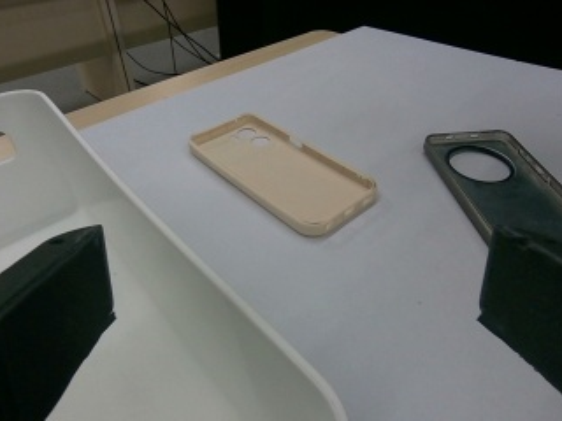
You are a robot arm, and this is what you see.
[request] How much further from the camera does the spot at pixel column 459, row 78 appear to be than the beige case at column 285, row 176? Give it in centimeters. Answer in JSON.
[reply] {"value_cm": 16.4}
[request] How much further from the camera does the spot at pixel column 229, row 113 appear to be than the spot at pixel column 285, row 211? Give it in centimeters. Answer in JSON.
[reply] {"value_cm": 13.6}
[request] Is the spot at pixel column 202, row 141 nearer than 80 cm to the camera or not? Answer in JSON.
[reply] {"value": true}
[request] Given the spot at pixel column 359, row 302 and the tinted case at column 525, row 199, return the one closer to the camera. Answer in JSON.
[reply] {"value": "spot at pixel column 359, row 302"}
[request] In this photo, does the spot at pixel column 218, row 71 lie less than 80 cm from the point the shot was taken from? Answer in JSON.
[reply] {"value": true}
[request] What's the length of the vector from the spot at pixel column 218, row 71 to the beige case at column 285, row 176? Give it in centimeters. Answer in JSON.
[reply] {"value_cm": 31.3}
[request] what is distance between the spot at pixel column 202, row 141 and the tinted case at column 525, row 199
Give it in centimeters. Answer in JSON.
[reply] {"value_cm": 27.8}
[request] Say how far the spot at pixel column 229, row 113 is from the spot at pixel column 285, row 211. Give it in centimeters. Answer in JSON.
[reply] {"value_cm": 18.3}
